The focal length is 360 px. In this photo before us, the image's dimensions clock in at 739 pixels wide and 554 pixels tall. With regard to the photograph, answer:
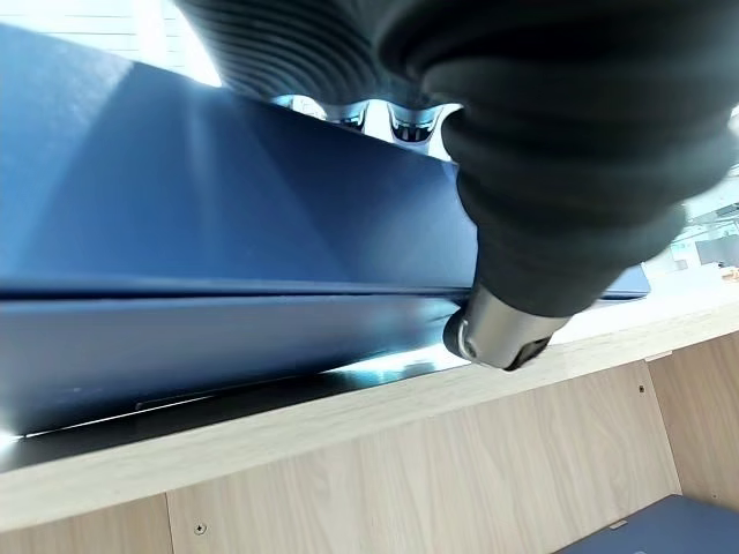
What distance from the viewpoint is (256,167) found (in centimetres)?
7.3

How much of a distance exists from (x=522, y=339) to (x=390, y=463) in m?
0.374

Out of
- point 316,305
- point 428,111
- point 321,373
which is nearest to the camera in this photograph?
point 316,305

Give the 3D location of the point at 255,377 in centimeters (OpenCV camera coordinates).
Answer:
(-4.5, 3.0, 13.3)

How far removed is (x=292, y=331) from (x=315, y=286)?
0.024 meters

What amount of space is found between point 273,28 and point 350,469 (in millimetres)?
415

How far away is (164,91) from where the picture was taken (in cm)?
6.5

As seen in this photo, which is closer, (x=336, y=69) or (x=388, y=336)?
(x=336, y=69)

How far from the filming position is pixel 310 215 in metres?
0.076

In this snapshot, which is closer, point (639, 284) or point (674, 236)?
point (674, 236)

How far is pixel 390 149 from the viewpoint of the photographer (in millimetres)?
103

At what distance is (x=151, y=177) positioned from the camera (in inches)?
2.37

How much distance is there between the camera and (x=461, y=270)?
10.0 centimetres

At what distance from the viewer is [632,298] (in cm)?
16.6

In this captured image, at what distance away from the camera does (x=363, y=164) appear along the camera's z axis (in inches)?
3.66

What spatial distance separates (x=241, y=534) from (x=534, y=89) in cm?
43.6

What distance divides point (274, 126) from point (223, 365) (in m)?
0.067

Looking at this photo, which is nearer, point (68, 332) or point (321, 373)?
point (68, 332)

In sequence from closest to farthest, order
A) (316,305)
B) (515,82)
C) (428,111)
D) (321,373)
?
(515,82) → (316,305) → (428,111) → (321,373)

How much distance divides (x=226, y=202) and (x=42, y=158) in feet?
0.084

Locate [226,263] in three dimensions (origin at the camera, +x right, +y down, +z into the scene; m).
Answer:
(-0.026, -0.006, 0.063)

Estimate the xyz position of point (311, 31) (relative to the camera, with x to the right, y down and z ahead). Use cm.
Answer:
(-1.3, -5.0, 6.9)

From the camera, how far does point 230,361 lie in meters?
0.104
